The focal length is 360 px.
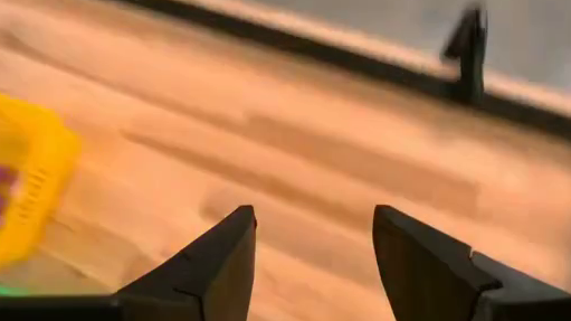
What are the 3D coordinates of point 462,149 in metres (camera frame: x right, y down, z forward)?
(0.159, -0.010, 0.324)

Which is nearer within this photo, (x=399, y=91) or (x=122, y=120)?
(x=399, y=91)

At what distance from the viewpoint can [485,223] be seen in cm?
30.6

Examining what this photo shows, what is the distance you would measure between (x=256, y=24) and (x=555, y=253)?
34.7 cm

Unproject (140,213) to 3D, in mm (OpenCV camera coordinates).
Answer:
(-143, 52, 355)

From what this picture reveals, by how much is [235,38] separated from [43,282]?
1.027 feet

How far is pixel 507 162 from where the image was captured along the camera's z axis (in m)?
0.315

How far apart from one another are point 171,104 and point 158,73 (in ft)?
0.139

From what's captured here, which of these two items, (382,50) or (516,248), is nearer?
(516,248)

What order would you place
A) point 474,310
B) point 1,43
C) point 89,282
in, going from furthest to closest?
point 1,43
point 89,282
point 474,310

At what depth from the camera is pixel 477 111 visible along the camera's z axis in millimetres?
330

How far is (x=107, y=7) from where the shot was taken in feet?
1.383

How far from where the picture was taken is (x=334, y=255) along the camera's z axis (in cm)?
31.8

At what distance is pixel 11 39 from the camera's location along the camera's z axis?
0.425 meters

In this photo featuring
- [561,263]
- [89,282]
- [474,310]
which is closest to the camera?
[474,310]

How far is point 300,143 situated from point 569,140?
23.6 cm

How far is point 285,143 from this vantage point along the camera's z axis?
353mm

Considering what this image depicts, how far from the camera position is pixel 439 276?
69 mm

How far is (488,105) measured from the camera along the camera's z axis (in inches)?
12.53

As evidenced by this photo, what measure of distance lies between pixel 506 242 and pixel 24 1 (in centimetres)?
58.8

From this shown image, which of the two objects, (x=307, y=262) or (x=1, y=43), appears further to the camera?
(x=1, y=43)

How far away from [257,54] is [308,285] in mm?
237

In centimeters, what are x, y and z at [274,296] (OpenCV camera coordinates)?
(-1.0, 11.9, 31.6)
